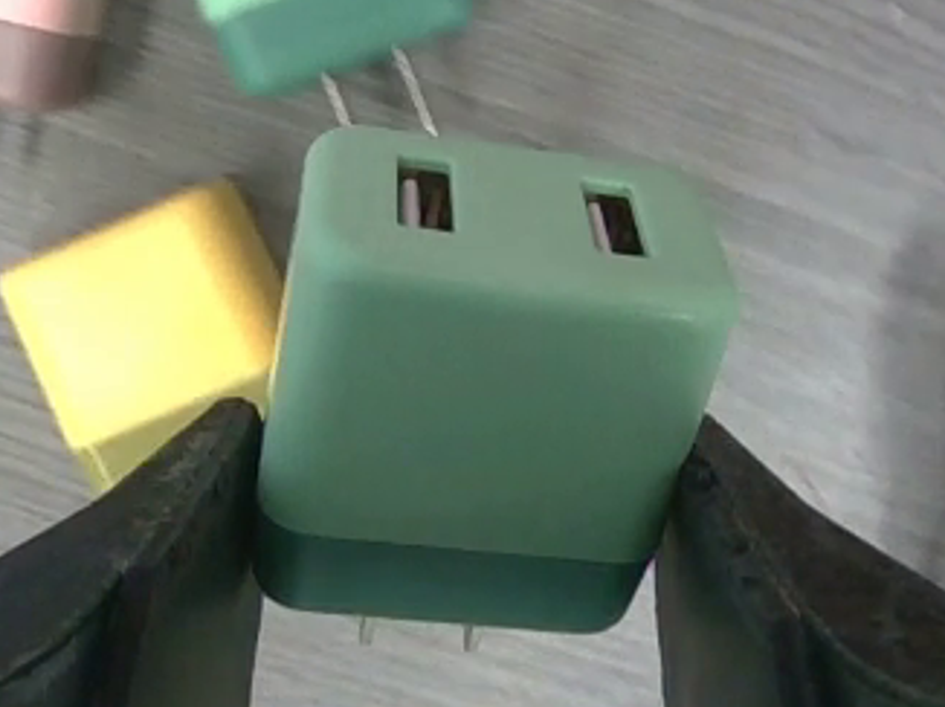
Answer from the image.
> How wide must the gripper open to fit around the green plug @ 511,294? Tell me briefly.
Roughly 39 millimeters.
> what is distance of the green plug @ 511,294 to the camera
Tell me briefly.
Close to 105 millimeters.
